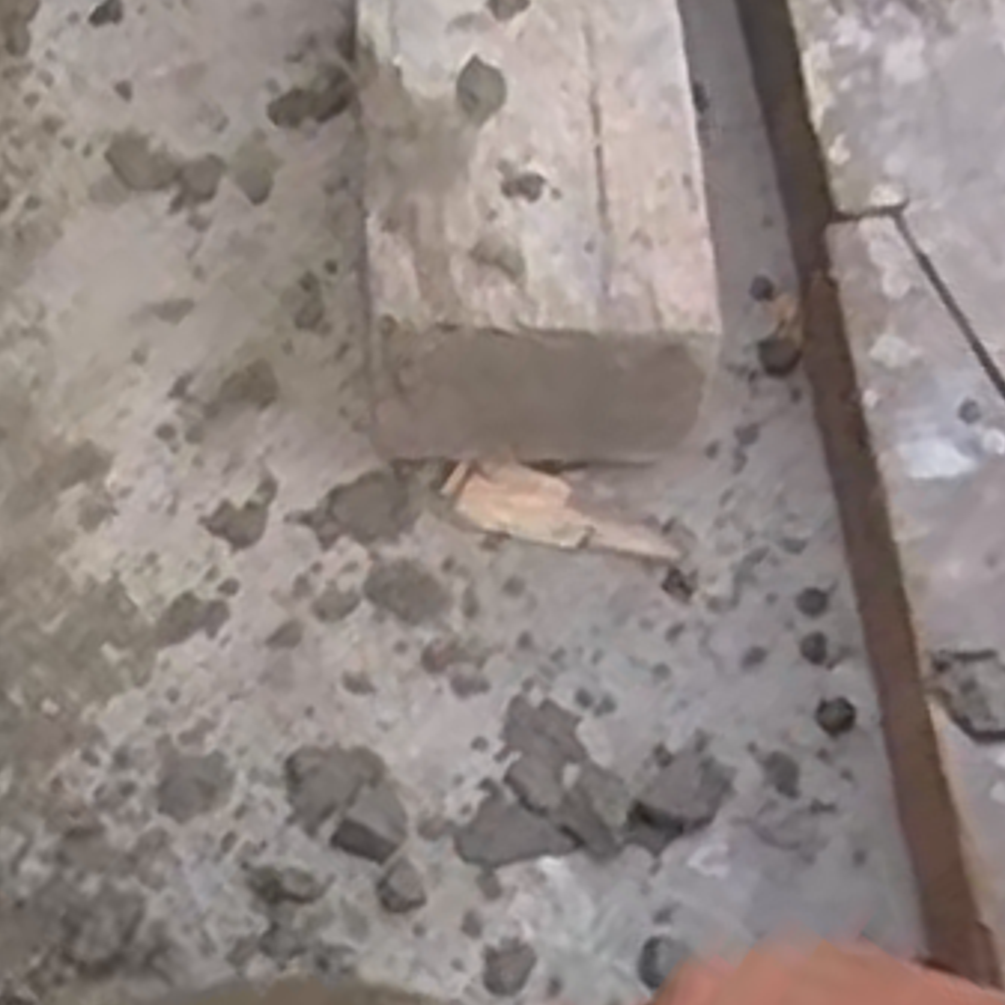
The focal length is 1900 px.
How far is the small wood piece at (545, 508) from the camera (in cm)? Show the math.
Endpoints: (440, 490), (675, 544)
Physical span ≈ 9.0 cm
Span in pixels = √((675 − 440)² + (544 − 490)²) = 241 px
Distance = focal length × physical span / span in pixels = 1900 × 9.0 / 241 = 71.0 cm
